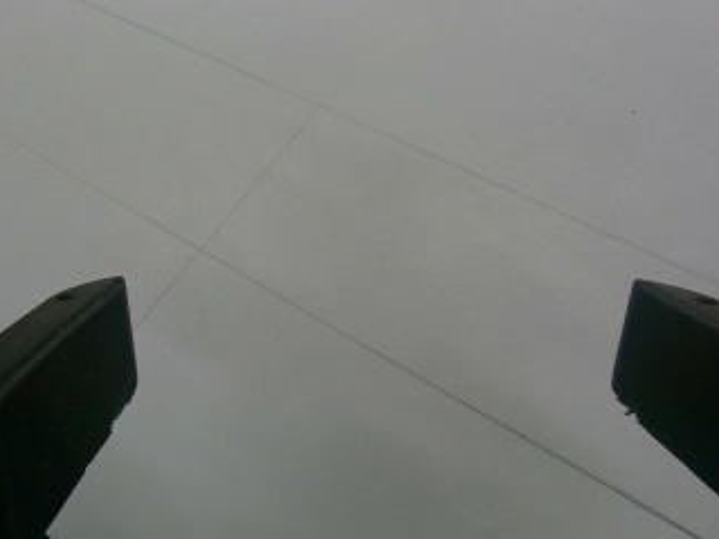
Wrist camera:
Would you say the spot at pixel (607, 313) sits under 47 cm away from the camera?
yes
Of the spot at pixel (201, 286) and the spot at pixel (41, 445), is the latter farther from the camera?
no
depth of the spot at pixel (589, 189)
21.7 cm
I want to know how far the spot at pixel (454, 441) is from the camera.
17.0 cm
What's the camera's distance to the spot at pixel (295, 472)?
16.4 cm
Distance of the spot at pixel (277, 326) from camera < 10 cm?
no
